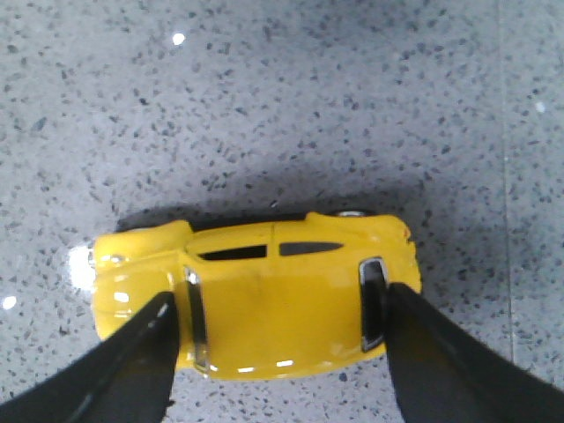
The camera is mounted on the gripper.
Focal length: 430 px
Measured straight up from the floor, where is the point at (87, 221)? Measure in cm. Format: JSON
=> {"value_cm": 0.0}
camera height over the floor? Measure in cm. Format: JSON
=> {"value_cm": 14.8}
